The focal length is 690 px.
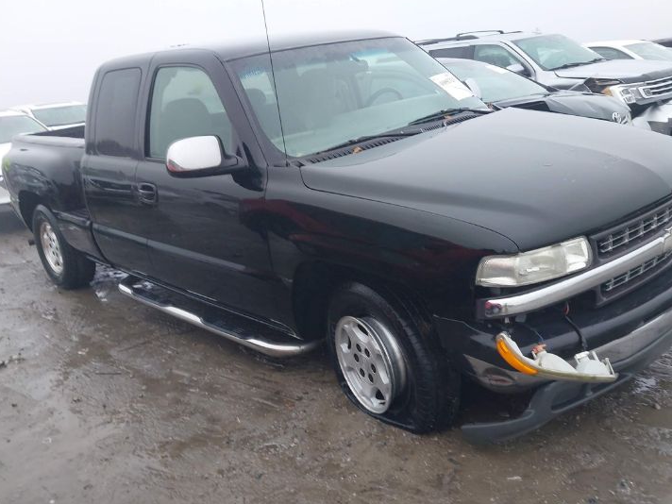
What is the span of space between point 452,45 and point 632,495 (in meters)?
8.53

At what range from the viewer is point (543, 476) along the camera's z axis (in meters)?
2.85

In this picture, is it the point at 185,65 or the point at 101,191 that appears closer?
the point at 185,65

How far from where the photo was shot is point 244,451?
332 cm

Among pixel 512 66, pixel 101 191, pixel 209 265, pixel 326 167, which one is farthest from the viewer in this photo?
pixel 512 66

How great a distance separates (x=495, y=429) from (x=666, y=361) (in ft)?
4.70

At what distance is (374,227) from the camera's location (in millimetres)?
2851

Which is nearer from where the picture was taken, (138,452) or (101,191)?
(138,452)

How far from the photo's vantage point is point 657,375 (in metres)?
3.49

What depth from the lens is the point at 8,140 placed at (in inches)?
383

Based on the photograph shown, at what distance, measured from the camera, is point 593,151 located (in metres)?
3.07

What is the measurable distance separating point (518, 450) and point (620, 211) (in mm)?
1146

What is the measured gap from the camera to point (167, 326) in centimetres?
507

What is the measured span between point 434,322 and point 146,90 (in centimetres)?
246

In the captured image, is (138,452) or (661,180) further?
(138,452)

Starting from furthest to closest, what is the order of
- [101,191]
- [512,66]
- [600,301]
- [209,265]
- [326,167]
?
[512,66] → [101,191] → [209,265] → [326,167] → [600,301]

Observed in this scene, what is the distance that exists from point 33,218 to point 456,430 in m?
4.51

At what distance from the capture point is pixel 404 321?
2.92 m

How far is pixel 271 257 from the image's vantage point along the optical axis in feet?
11.2

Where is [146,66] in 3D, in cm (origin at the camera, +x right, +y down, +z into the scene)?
(-116, -113, 424)

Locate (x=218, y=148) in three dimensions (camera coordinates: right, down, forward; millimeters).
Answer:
(-568, -499, 3343)

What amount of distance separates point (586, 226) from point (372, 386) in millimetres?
1285

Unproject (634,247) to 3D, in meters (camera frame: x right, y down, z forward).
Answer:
(1.22, -0.02, 2.78)
